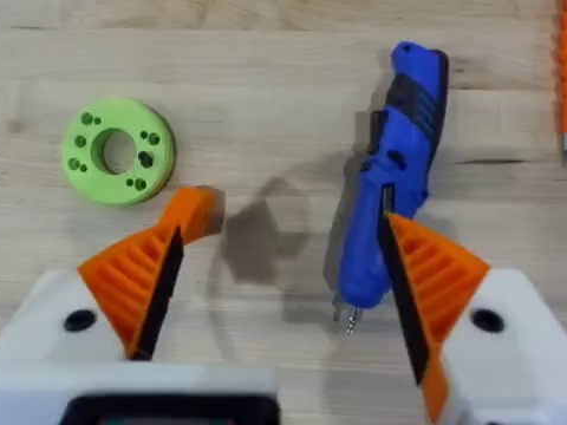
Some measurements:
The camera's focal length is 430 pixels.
### Measured side to side, is the green disc at (115, 113) larger than 0.16 m?
No

